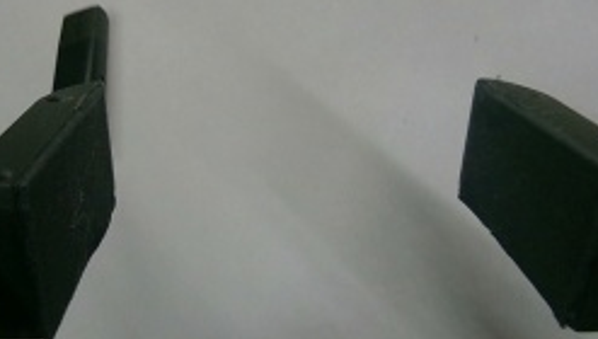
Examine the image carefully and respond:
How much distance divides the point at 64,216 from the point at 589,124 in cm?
8.0

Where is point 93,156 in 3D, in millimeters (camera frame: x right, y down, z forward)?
(-34, -2, 85)

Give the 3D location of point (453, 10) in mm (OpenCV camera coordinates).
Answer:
(43, -44, 147)

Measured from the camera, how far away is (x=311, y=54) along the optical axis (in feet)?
0.503

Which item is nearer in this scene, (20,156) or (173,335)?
(20,156)

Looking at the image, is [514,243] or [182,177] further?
[182,177]

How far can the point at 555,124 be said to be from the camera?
0.083 metres

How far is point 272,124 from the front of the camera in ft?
0.484

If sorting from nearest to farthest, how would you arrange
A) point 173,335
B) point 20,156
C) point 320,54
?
point 20,156, point 173,335, point 320,54

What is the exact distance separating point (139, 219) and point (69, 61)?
64mm

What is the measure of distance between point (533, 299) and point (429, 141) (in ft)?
0.136

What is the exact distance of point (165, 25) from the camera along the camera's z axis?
0.570 feet

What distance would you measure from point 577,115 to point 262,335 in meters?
0.081

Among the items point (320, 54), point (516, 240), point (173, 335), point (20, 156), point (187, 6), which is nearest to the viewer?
point (20, 156)

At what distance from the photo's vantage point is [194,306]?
133 mm

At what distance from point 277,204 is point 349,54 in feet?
0.158

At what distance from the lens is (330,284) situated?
0.415 ft

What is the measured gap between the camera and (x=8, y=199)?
0.063m

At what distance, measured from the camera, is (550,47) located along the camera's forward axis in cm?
13.7

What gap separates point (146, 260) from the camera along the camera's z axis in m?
0.141

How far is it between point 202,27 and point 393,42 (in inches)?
2.47

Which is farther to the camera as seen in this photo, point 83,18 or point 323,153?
point 83,18

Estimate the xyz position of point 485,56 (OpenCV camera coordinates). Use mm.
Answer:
(48, -29, 139)
